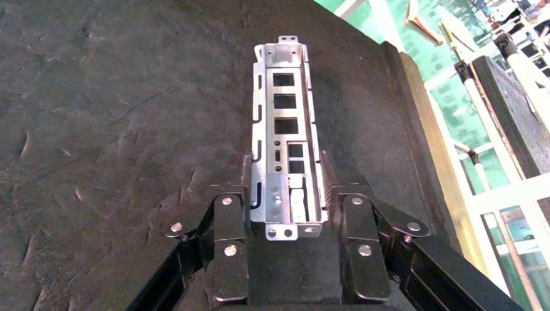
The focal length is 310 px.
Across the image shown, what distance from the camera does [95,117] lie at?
0.472 feet

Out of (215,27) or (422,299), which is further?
(215,27)

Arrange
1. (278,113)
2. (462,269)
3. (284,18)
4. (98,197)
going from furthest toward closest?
(284,18) → (278,113) → (98,197) → (462,269)

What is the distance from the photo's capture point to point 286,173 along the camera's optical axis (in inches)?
6.49

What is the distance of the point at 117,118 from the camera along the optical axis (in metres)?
0.15

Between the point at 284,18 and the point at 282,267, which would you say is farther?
the point at 284,18

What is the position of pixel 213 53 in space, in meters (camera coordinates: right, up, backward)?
(-0.041, 0.067, -0.204)

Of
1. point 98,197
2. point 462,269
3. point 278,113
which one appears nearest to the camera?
point 462,269

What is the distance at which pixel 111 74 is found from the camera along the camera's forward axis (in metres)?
0.16

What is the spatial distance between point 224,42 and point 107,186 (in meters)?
0.13

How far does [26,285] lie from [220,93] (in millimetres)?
136

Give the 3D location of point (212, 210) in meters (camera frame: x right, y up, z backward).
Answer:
(-0.024, -0.021, -0.118)

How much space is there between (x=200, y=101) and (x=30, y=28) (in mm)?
86

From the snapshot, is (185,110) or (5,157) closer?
(5,157)

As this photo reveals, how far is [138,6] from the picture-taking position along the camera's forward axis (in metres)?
0.18

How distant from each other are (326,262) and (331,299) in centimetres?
2.2

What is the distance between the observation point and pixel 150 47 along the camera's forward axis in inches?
6.89

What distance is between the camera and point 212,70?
0.20 m

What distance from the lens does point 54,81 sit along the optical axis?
0.14 m

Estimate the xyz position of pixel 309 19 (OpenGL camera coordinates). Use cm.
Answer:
(3.4, 13.2, -30.4)

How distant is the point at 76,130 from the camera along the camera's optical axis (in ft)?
0.45

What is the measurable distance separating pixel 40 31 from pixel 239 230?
13.4cm

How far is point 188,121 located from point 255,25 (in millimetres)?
113
